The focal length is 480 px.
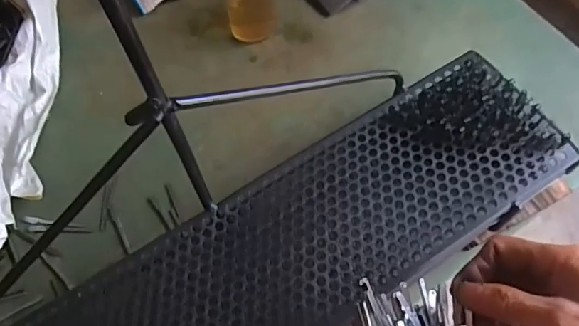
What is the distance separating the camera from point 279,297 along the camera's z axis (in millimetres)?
394

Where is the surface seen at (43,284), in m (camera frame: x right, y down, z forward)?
(-0.243, 0.120, 0.469)

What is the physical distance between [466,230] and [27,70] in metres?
0.493

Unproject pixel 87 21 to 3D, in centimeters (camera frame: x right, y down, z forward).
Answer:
(-25.4, -17.7, 60.8)

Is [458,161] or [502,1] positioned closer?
[458,161]

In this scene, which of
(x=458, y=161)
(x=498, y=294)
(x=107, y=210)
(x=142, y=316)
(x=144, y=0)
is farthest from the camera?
(x=144, y=0)

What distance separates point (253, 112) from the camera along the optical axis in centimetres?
55.8

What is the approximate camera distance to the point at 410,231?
41.3 centimetres

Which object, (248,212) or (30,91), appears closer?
(248,212)

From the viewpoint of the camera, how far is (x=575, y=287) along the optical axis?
29.3 cm

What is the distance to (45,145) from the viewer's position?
536 millimetres

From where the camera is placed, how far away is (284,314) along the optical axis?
0.387 m

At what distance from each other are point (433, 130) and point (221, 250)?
0.734 feet

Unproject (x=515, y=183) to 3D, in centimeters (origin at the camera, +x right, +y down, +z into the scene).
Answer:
(19.6, 1.9, 42.3)

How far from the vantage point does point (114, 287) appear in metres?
0.405

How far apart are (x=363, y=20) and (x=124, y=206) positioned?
0.359m

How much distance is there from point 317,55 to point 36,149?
33.8 centimetres

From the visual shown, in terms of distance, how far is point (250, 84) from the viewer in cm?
57.8

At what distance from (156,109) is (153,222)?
242mm

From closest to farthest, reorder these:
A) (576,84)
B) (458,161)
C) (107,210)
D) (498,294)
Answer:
(498,294), (458,161), (107,210), (576,84)

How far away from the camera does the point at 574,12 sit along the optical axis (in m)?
1.535

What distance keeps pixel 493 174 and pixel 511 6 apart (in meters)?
0.285

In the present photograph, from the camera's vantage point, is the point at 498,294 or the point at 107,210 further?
the point at 107,210
